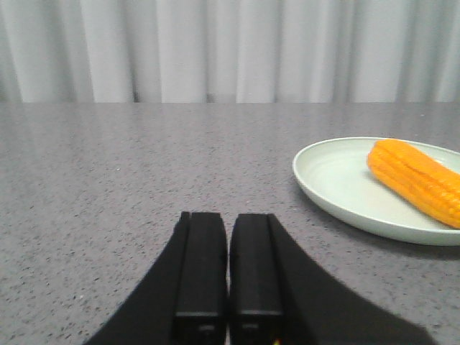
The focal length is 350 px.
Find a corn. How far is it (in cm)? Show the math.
Position in the image: (430, 186)
Opposite edges: (408, 200), (432, 160)
Apparent span = sqrt((432 - 408)^2 + (200 - 160)^2) = 47 px
Real span: about 4.3 cm
Distance = focal length * real span / apparent span = 350 * 4.3 / 47 = 32.0 cm
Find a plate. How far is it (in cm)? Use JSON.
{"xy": [333, 174], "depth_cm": 39.0}
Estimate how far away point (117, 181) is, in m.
0.384
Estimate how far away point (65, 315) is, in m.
0.215
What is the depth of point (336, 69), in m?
0.696
